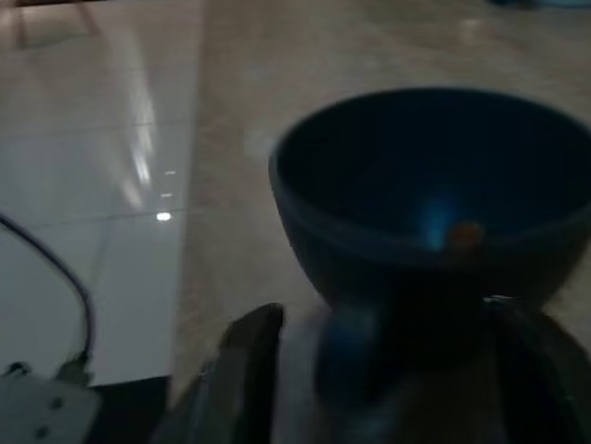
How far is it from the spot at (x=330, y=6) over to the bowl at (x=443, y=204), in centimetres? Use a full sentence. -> The bowl at (x=443, y=204) lies at a distance from the spot at (x=330, y=6) of about 41.6 centimetres.
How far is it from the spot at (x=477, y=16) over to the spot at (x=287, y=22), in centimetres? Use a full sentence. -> The spot at (x=287, y=22) lies at a distance from the spot at (x=477, y=16) of about 18.2 centimetres.
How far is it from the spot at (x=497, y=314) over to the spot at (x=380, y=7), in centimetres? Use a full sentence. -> The spot at (x=380, y=7) lies at a distance from the spot at (x=497, y=314) of about 53.3 centimetres.
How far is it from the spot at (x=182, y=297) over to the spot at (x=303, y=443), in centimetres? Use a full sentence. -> The spot at (x=303, y=443) lies at a distance from the spot at (x=182, y=297) of about 9.0 centimetres.
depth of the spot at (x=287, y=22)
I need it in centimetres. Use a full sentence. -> From the viewpoint of this photo, the spot at (x=287, y=22) is 55.6 centimetres away.
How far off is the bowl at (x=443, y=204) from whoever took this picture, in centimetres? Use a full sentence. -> The bowl at (x=443, y=204) has a depth from the camera of 23.5 centimetres.
